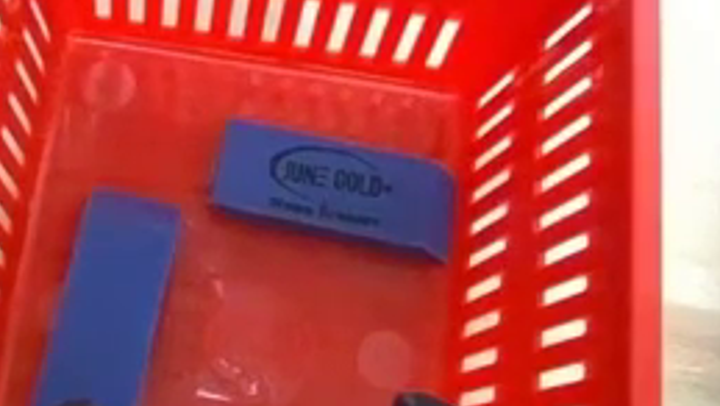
Which one is farther, camera-wise: the spot at [187, 109] or the red basket at [557, 357]?
The spot at [187, 109]
I want to know how far the spot at [621, 335] is from the camera.
0.144 metres
Report the point-to-point distance between the red basket at [557, 357] and the spot at [326, 154].
0.064 metres
Depth reading at the spot at [326, 154]?
0.192 metres
Where along the depth axis is the spot at [373, 298], counting from the camera?
0.189 metres
Please report the distance between the lens and the spot at [429, 201].
0.195 metres
Tell me how far into the scene the spot at [334, 129] sits, measured from the camera.
0.201 metres
Looking at this photo, what's the depth of the spot at [429, 182]?
0.196 metres
